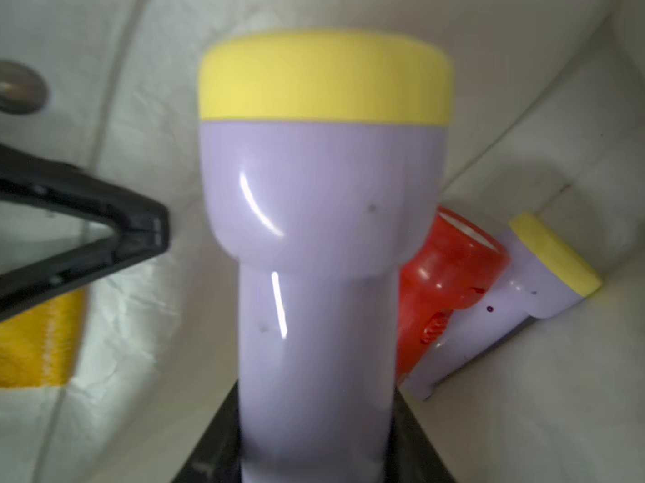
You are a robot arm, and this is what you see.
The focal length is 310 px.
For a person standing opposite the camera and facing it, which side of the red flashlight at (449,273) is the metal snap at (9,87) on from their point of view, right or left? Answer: right
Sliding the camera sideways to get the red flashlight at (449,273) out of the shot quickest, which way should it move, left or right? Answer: left
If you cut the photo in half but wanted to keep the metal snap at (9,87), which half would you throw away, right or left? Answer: right
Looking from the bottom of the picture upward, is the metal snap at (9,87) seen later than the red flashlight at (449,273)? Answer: yes
